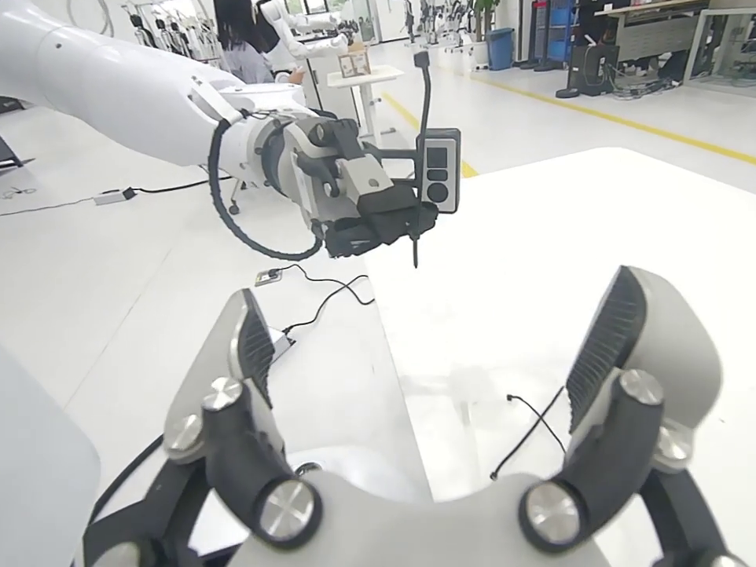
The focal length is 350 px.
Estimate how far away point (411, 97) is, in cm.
445.7
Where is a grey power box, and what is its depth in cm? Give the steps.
Location: (438, 179)
Edge pixels: (438, 209), (440, 129)
Apparent size = √((440 − 438)² + (209 − 129)²) = 80 px
Physical size ≈ 6.5 cm
Depth = focal length × physical size / apparent size = 350 × 6.5 / 80 = 28.4 cm
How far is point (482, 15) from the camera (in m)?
5.057
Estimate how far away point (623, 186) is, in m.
0.600
